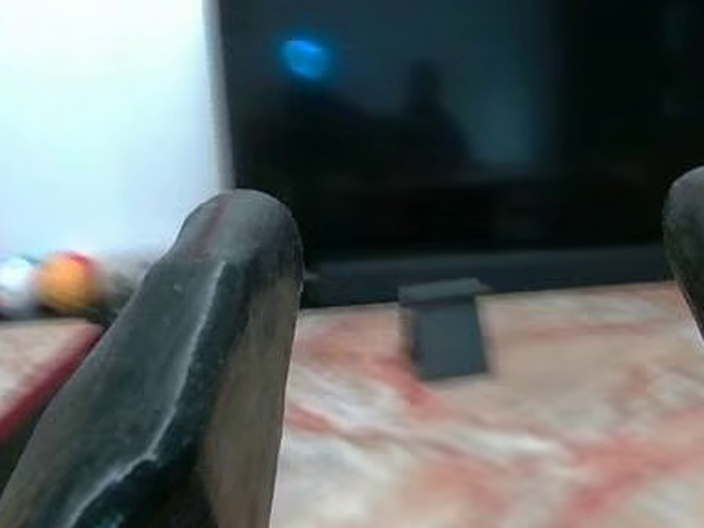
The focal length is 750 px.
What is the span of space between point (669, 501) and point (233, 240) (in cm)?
43.8

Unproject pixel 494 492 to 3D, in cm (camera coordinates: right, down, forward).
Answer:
(8.9, 14.3, 46.5)

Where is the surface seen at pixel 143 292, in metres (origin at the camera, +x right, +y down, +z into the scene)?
(-0.020, 0.003, 0.074)

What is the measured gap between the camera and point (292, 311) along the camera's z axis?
0.097 m

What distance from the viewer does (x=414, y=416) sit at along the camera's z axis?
0.587 meters

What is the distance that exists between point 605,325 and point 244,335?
76.2 cm

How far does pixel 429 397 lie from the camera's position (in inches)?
24.33

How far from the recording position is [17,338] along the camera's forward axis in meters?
0.886

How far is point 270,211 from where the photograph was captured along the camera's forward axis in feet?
0.298

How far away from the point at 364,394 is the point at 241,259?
57.6 centimetres

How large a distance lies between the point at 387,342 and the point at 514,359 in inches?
5.57

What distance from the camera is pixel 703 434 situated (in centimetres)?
51.1

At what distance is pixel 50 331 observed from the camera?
906 millimetres

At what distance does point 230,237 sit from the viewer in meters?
0.079

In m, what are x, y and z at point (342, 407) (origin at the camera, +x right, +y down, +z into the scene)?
(-0.007, 0.117, 0.616)

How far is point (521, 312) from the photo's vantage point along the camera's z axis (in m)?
0.839

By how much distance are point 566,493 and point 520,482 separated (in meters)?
0.031
